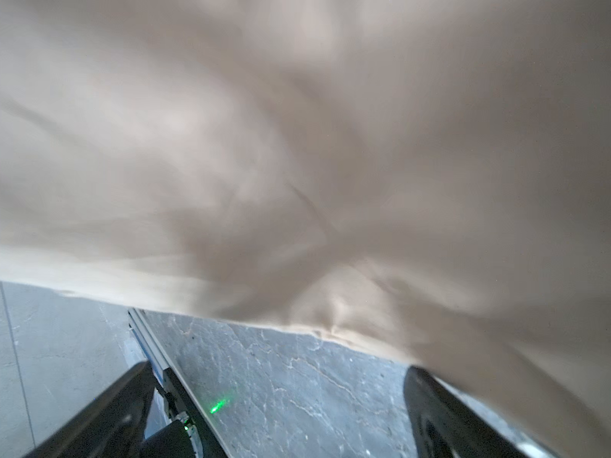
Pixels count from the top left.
Pixel (73, 325) is at a depth of 44cm.
Measured from the camera, pixel (404, 391) is 10cm away.
Comparing pixel (267, 375) and pixel (431, 356), the more distant object is pixel (267, 375).
From where the picture was taken, pixel (127, 442) is about 7cm away.
The distance from pixel (55, 403) to pixel (267, 375) is 55cm.
